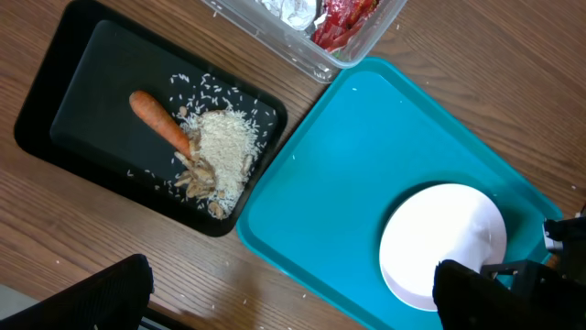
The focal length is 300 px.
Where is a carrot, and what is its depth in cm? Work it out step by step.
Location: (147, 108)
Endpoints: (132, 93), (189, 150)
Apparent span = √((189 - 132)² + (150 - 93)²) = 81 px
True span ≈ 9.1 cm
Distance from the camera = focal length × true span / apparent span = 300 × 9.1 / 81 = 33.7 cm
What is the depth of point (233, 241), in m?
0.406
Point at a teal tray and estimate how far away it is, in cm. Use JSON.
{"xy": [377, 146], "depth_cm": 40.1}
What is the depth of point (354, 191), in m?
0.407
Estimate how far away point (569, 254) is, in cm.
33.5
